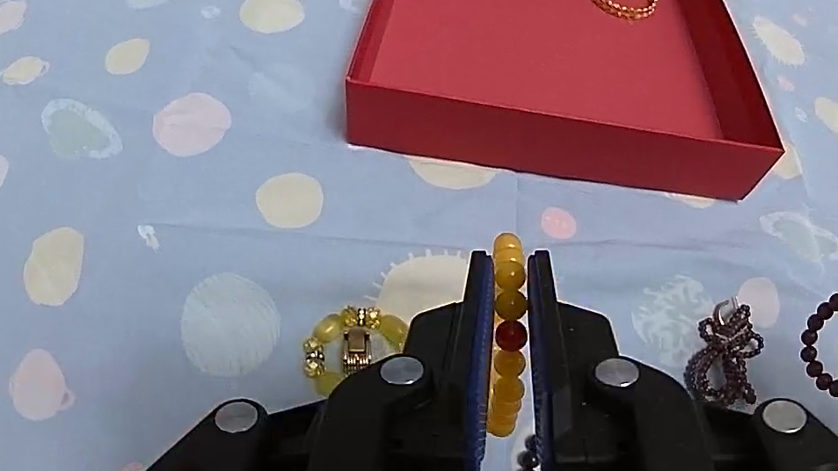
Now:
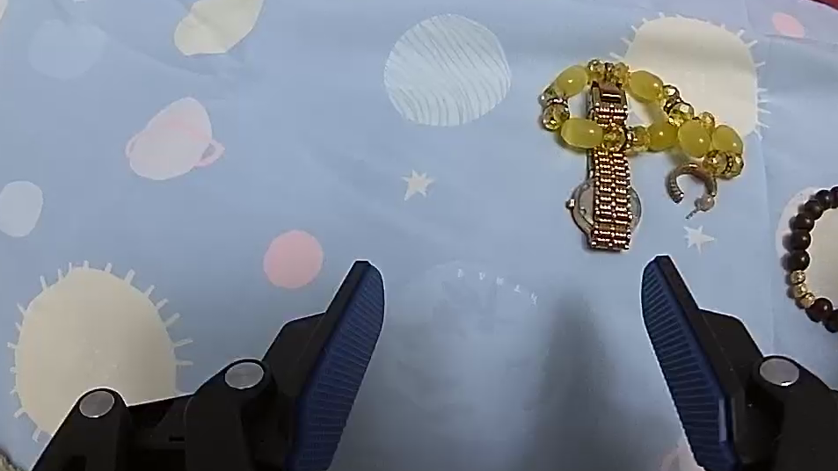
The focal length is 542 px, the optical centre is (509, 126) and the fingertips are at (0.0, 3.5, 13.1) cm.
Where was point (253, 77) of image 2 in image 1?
[85, 333]
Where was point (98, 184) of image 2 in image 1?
out of view
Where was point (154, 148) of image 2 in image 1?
[27, 391]
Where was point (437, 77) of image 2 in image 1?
[221, 332]
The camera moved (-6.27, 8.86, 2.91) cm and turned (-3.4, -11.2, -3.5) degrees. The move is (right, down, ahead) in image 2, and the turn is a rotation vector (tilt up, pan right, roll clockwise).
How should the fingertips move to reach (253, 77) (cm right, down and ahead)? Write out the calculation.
Same point in image 1: (85, 333)
Lens distortion: too large to triangulate
Estimated depth ≈ 18.8 cm
Right of the camera ≈ -9.6 cm
Down from the camera ≈ -1.8 cm
From the fingertips = (right, down, depth) - fingertips = (-9.6, -1.8, 18.8) - (0.0, 3.5, 13.1) = (-9.6, -5.3, 5.7) cm
Between the fingers? no
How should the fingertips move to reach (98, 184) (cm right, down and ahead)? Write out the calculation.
Same point in image 1: out of view, so can't triangulate
Estimated depth ≈ 15.3 cm
Right of the camera ≈ -14.7 cm
Down from the camera ≈ 2.1 cm
From the fingertips = (right, down, depth) - fingertips = (-14.7, 2.1, 15.3) - (0.0, 3.5, 13.1) = (-14.7, -1.4, 2.2) cm
Between the fingers? no
